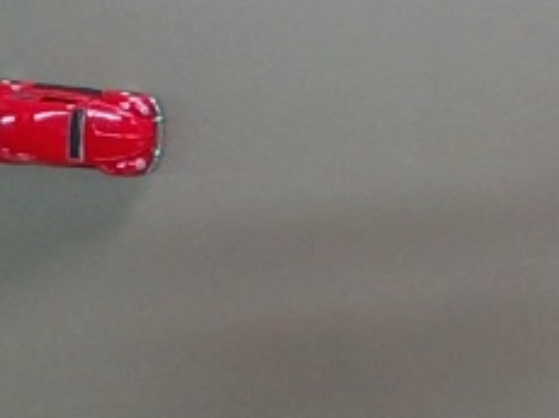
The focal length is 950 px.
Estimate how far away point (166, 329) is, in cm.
57.3
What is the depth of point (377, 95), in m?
0.552
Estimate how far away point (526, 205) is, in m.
0.561
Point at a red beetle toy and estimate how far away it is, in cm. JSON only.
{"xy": [54, 125], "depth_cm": 50.9}
